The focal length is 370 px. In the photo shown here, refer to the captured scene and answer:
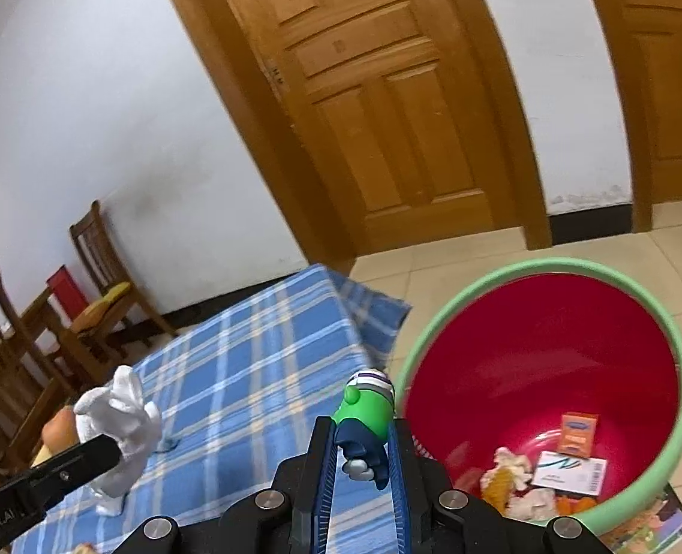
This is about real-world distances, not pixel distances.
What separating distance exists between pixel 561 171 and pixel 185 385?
1.251 metres

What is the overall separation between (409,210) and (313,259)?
45.9 centimetres

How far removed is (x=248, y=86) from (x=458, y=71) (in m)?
0.772

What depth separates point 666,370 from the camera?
0.607 ft

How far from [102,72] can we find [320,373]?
1.777 meters

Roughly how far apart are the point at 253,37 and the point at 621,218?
1.597 meters

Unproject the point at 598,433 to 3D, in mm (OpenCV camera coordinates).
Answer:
(309, 177, 335)

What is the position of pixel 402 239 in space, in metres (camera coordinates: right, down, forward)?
(0.271, -0.171, 1.648)

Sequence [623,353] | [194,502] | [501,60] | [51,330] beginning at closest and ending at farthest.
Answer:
[194,502] → [623,353] → [501,60] → [51,330]

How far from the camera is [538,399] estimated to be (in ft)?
1.214

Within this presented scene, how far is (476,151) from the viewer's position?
132.7 cm

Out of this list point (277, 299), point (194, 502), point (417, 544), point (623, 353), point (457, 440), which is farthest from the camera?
point (277, 299)

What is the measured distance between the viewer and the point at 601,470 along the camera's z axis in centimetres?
30.4

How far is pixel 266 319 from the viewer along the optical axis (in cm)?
43.4

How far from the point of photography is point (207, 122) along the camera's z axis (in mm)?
1314

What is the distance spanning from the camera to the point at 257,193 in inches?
57.36

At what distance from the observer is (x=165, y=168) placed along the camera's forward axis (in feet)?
4.849

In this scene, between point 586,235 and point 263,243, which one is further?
point 263,243

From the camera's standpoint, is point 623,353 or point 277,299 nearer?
point 623,353

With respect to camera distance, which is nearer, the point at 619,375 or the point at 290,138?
the point at 619,375

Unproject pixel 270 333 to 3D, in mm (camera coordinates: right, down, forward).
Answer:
(-78, 60, 401)

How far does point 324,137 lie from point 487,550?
5.167ft

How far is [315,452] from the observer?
9.2 cm
